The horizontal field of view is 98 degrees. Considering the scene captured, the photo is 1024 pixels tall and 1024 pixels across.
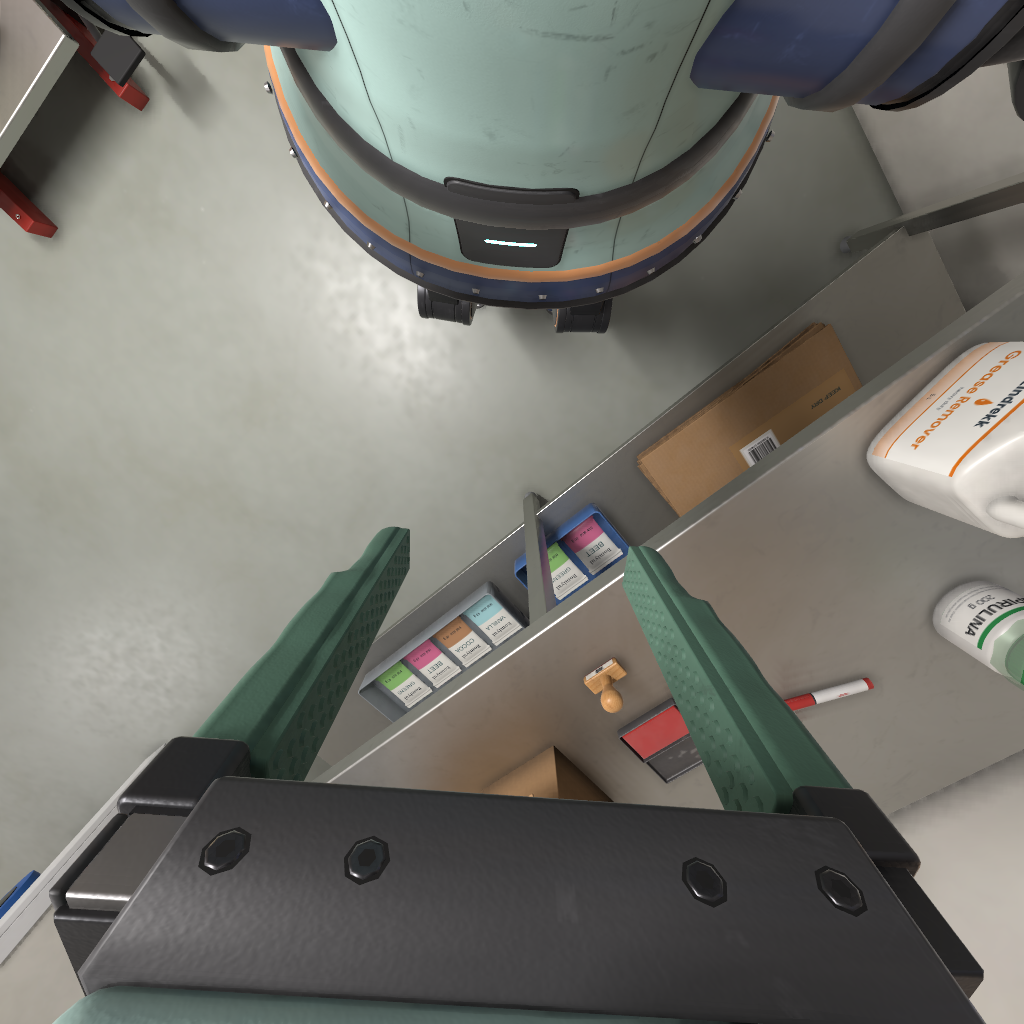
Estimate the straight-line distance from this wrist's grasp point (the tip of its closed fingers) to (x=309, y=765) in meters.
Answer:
0.096

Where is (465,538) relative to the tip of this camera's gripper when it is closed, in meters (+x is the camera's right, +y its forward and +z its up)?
(-0.165, 1.382, -0.076)

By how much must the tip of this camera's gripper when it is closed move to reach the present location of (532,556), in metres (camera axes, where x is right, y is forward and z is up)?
(0.045, 0.861, -0.086)

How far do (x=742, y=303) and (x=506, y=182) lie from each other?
133.6 centimetres

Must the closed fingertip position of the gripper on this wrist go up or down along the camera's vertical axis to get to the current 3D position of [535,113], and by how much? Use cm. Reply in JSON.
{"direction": "up", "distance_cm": 17.0}

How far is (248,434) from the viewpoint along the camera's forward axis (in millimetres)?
1430

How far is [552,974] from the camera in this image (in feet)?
0.132

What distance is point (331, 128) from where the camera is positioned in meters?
0.244

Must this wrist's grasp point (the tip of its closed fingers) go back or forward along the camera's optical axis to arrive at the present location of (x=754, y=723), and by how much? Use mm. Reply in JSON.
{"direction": "back", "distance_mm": 83}

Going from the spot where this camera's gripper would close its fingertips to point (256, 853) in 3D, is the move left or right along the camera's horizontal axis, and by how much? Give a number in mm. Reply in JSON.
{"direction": "left", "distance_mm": 30}

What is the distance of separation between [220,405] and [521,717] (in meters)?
1.336

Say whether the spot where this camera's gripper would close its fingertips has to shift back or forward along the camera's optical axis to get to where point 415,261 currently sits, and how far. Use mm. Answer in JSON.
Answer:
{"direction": "forward", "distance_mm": 190}

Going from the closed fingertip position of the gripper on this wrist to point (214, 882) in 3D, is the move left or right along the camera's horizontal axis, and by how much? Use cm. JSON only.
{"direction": "left", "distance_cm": 3.2}

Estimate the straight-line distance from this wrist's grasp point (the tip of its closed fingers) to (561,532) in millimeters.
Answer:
1084

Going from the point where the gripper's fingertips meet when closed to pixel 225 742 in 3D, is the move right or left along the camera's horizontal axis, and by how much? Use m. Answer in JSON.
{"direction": "left", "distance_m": 0.047}

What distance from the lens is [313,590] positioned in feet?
5.322

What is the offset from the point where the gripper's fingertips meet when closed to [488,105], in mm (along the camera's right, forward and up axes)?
(-11, 1, 171)

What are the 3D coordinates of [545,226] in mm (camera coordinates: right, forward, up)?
(20, 268, 173)

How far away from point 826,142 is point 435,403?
1258 mm

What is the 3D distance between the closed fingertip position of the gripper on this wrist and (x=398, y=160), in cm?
22.4
